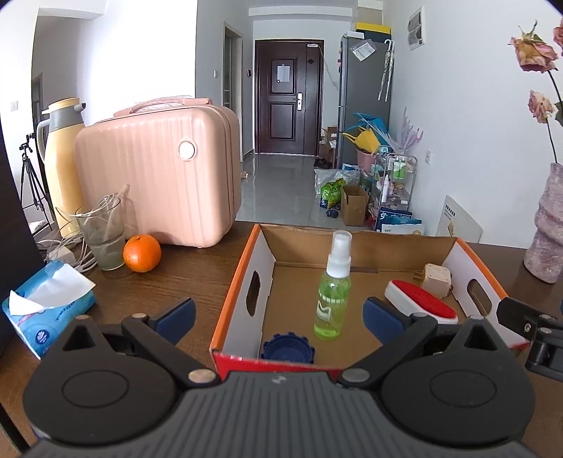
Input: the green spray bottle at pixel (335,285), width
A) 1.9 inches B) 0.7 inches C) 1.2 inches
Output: C
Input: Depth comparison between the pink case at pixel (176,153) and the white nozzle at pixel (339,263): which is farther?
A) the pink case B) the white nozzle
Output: A
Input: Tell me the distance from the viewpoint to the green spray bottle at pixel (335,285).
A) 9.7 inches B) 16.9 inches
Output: A
